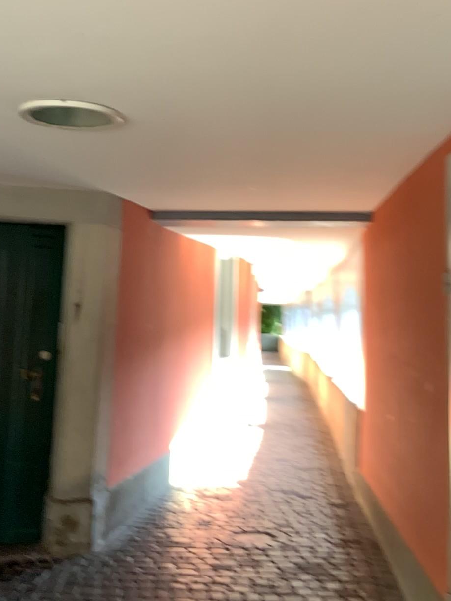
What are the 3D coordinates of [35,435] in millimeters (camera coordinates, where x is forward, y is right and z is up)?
(4682, -1108, -787)

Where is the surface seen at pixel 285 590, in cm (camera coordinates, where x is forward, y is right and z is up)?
(395, 29, -139)

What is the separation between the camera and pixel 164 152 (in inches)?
138

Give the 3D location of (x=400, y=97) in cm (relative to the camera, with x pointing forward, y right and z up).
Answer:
(255, 57, 67)

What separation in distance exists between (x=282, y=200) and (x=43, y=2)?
9.61 feet

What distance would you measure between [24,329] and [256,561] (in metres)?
1.84

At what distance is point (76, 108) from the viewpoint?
9.14 feet

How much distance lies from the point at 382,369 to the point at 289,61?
2430 mm

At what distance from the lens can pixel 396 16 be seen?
1.88 meters

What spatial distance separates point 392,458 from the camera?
166 inches

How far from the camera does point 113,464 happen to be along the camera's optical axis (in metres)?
5.09

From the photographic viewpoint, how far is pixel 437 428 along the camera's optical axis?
3.53 meters

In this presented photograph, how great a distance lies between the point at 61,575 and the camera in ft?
13.5

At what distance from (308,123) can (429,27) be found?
1.00 m

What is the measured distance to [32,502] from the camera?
4.65 m

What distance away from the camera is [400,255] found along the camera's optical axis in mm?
4012
